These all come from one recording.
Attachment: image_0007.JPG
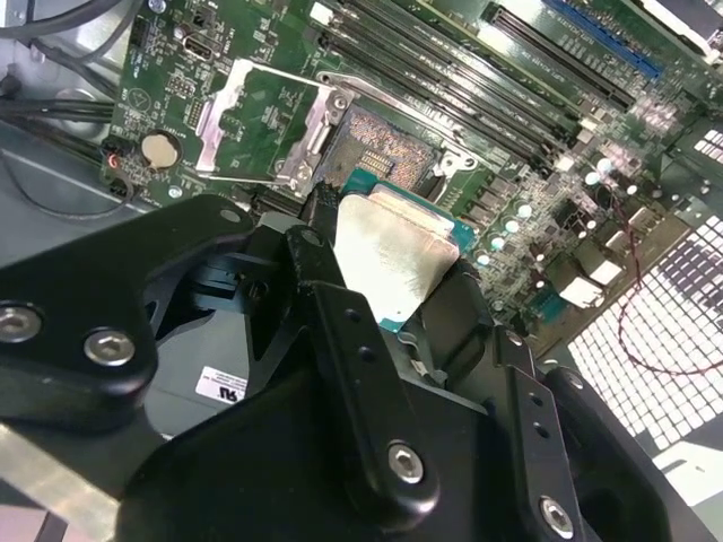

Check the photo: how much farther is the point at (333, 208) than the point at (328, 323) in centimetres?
5.1
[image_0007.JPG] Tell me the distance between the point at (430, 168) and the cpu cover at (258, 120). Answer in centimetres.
10.1
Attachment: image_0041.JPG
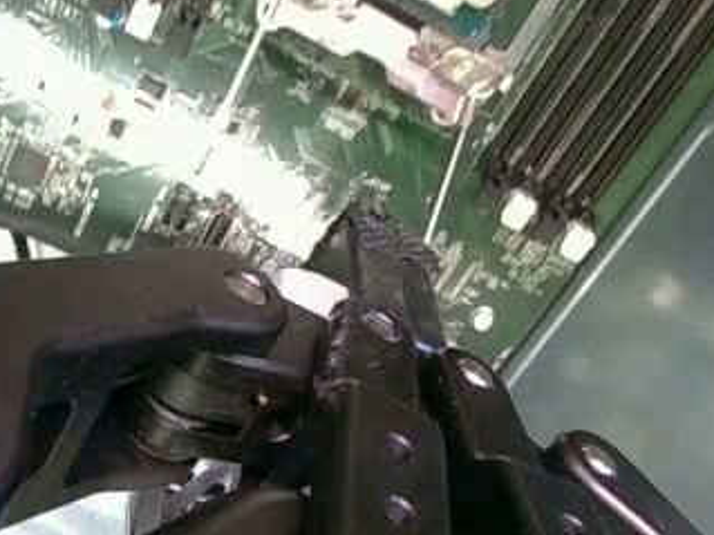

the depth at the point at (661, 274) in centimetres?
24.3
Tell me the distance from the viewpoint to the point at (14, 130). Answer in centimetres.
25.5
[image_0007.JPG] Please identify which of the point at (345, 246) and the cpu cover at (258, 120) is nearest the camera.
point at (345, 246)
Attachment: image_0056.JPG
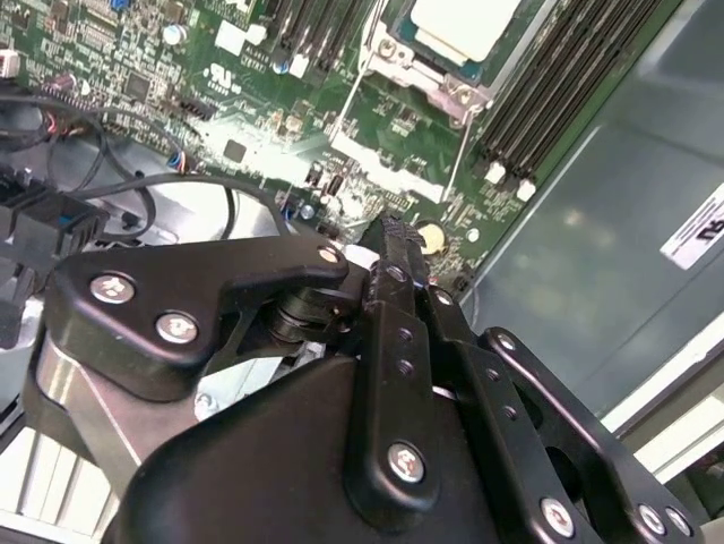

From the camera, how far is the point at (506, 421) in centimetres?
8.1
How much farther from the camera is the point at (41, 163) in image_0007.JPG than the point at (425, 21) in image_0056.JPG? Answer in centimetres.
4.8
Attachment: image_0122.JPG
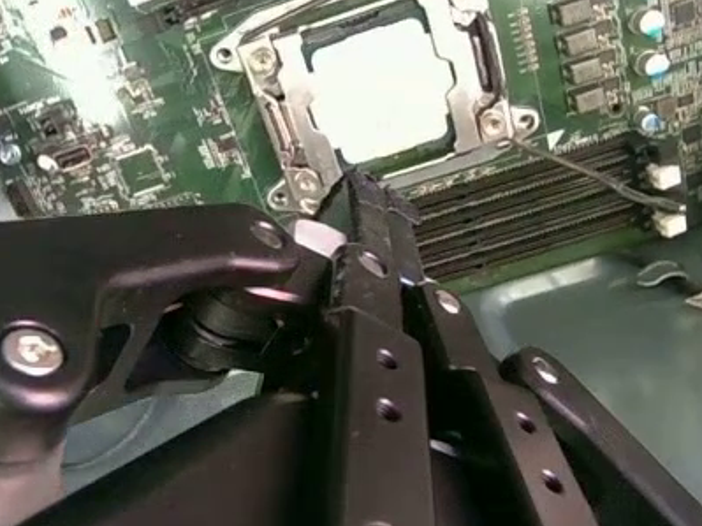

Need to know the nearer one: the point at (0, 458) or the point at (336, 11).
point at (0, 458)
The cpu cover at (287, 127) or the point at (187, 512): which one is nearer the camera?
point at (187, 512)
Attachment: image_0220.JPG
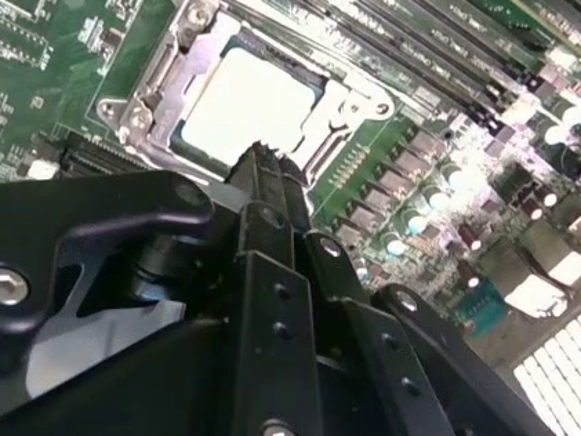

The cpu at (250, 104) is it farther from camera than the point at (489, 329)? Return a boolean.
False
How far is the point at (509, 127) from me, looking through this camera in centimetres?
21.5
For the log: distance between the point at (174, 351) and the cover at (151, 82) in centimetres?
14.5
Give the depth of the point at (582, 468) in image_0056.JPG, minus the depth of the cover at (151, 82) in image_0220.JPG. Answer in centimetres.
-10.5
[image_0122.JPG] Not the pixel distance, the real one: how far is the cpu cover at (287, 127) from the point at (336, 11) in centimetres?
4.2
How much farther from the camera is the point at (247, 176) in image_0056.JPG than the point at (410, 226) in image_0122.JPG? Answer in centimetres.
10.2
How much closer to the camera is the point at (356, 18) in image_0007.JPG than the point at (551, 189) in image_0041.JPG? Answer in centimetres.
4.7
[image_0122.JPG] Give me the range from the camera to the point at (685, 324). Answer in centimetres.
23.9
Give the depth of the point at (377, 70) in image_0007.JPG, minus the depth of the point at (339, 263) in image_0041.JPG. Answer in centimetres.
7.8
